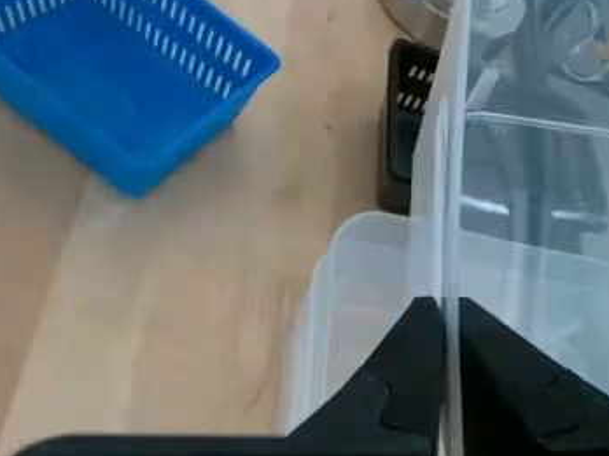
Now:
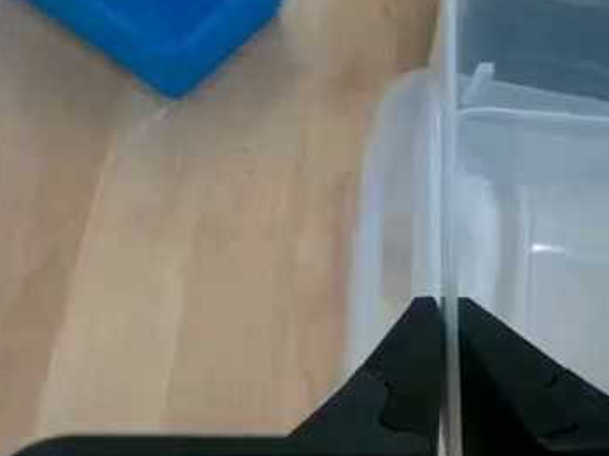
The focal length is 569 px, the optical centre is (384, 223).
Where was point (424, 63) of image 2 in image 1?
[358, 175]
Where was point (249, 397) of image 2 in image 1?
out of view
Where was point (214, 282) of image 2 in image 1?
[160, 370]
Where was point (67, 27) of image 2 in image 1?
[36, 124]
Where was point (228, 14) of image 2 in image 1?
[194, 132]
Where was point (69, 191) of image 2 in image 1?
[26, 279]
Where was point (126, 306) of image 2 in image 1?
[75, 392]
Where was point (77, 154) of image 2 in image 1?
[37, 244]
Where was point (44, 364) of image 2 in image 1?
out of view
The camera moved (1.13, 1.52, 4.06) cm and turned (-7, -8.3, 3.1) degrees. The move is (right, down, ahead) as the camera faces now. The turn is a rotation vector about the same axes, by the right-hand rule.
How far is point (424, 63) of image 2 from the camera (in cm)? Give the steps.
In image 1: (358, 175)
Lens distortion: small
Without the rotation = (358, 175) rotated by (7, 8.3, -3.1) degrees = (436, 103)
Shift in y = 103 - 63 = 40 px
Pixels from centre = 103 - 223 = -120 px
Depth = (focal length · move down - pixels from centre · move ahead) / shift = (569 · 1.52 - (-120) · 4.06) / 40 = (864.88 - (-487.2)) / 40 = 1352.08 / 40 = 33.8 cm
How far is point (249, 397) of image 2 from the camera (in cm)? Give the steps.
In image 1: out of view, so can't triangulate
Depth ≈ 23.1 cm
